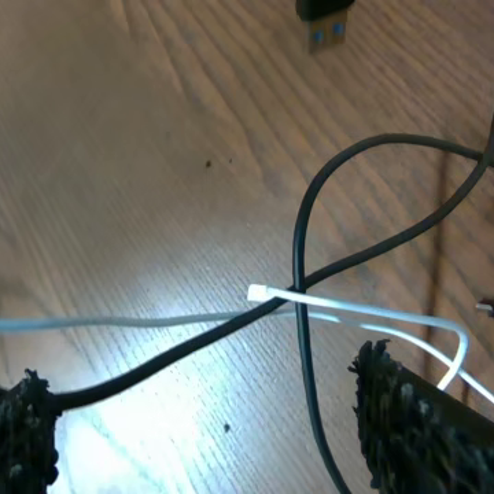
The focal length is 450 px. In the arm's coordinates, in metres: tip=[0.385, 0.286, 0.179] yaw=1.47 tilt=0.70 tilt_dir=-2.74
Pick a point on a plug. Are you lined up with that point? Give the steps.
Plug: at (319, 29)
Where the gripper would land if lowered straight down: (307, 354)
Gap right in the image ~ 0.017 m
Gap up in the image ~ 0.200 m
Image right, in the arm's axes = (cos(yaw), sin(yaw)) = (cos(1.47), sin(1.47)) = (0.101, 0.995)
Image up, in the arm's axes = (-sin(yaw), cos(yaw)) = (-0.995, 0.101)
Move = gap right * image right + gap up * image up = 0.017 * (0.101, 0.995) + 0.200 * (-0.995, 0.101) = (-0.197, 0.037) m
New position = tip + move = (0.385, 0.286) + (-0.197, 0.037) = (0.188, 0.323) m
Length of the move = sqrt((-0.197)**2 + 0.037**2) = 0.200 m
Lined up (within 0.02 m)? 0.200 >= 0.02, so no
